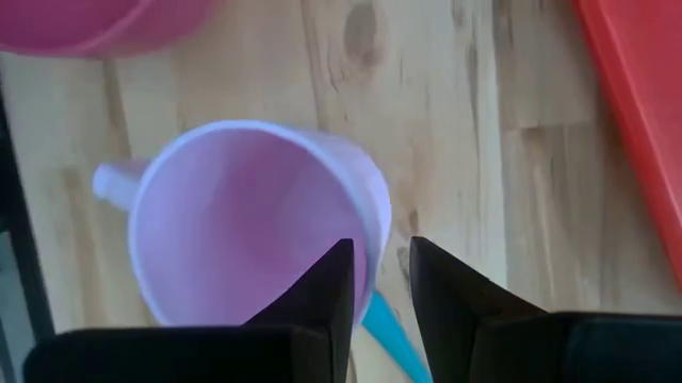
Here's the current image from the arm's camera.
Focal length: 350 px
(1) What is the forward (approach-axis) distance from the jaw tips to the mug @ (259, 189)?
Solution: about 62 millimeters
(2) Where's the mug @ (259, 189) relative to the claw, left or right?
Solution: left
